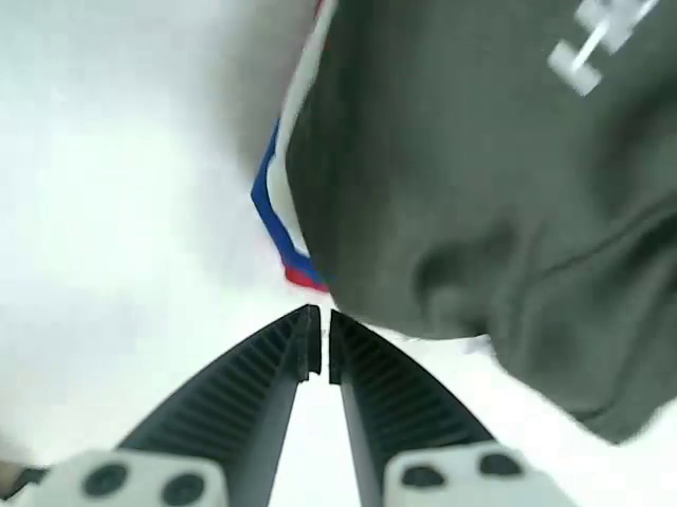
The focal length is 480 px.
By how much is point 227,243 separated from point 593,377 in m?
0.143

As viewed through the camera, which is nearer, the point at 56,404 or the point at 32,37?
the point at 32,37

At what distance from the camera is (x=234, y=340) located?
215 millimetres

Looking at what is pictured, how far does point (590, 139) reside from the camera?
113 millimetres

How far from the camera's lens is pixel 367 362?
10.8cm

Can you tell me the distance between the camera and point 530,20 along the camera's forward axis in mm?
103

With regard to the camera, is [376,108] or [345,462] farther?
[345,462]

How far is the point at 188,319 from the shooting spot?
0.688 feet

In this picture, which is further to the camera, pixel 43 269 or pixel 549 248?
pixel 43 269

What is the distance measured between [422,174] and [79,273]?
0.157m

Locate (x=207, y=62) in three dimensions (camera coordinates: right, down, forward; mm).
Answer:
(-51, -70, 176)

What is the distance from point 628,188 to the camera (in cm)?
11.7

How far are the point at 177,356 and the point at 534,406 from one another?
0.579ft

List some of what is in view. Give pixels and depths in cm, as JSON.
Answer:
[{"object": "dark grey shirt", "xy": [476, 180], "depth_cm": 11.6}]

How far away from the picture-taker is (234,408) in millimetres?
93

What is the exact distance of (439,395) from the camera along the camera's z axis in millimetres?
96

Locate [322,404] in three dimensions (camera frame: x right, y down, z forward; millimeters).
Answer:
(-13, 72, 230)

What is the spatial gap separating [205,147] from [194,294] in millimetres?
63
